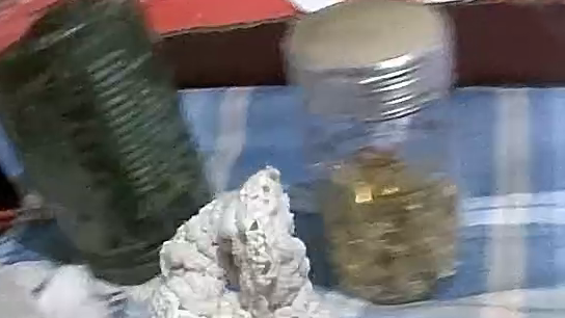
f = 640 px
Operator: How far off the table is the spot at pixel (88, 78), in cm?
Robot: Its height is 7.4 cm.
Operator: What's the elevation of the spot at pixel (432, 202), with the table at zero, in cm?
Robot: It's 3.1 cm up.
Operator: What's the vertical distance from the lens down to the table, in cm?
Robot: It's 14.7 cm up.
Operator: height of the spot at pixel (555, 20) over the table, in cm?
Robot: It's 3.3 cm up.
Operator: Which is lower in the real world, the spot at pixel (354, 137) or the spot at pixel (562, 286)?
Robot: The spot at pixel (562, 286) is lower.
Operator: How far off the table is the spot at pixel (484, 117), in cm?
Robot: It's 0.0 cm up.
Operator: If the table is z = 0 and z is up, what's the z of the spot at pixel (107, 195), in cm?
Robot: Its height is 3.6 cm.
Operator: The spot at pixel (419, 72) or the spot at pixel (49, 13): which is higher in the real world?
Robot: The spot at pixel (49, 13) is higher.
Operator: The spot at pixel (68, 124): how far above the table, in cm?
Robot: It's 6.4 cm up.
